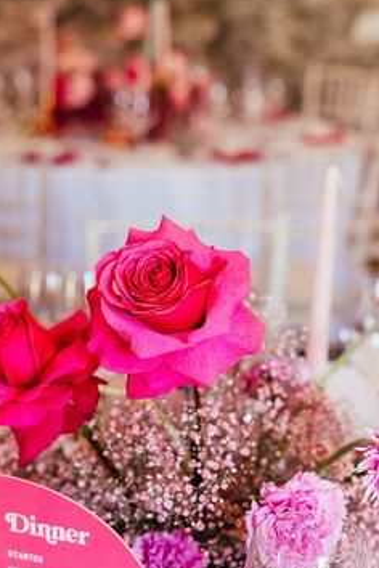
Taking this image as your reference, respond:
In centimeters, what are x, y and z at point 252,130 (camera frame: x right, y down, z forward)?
(23, -57, 467)

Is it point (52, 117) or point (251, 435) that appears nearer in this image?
point (251, 435)

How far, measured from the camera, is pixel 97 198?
152 inches

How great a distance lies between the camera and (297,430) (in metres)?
1.14

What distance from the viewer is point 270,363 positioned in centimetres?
121

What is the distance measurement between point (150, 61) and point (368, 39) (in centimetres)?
177

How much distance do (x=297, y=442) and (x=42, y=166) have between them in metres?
2.84

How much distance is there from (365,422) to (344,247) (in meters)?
2.74

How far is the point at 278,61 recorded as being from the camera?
6.33 meters

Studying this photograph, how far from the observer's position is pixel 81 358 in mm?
1020

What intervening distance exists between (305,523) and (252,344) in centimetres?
16

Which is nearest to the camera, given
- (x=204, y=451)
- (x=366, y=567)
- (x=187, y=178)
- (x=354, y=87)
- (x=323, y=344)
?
(x=366, y=567)

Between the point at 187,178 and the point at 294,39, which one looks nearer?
the point at 187,178

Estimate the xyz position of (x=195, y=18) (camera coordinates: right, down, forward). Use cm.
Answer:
(3, -134, 638)

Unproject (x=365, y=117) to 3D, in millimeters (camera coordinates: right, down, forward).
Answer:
(799, -754, 5740)

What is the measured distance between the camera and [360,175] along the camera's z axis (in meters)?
4.41

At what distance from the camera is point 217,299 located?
3.21ft

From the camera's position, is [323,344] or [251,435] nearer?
[251,435]

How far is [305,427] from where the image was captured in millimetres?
1149

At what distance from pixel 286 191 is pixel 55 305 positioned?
209 centimetres

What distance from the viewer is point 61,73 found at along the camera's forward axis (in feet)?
16.4

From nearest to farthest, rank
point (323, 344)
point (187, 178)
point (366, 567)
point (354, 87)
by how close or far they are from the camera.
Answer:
point (366, 567) < point (323, 344) < point (187, 178) < point (354, 87)

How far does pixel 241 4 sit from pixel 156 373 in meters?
5.53
